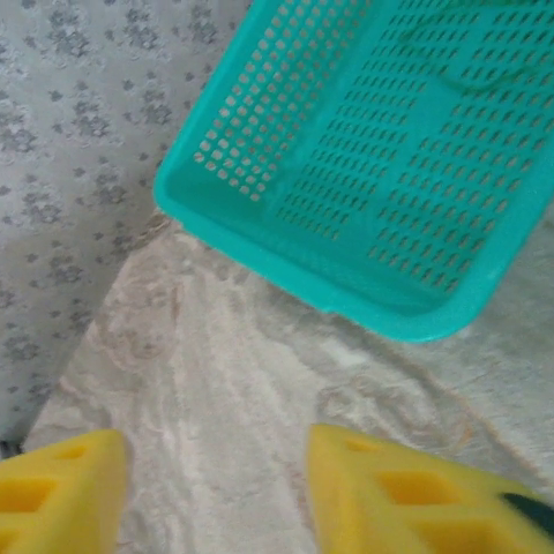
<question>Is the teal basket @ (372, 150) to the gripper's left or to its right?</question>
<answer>right</answer>
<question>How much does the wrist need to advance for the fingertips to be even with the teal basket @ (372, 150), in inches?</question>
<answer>12.1</answer>
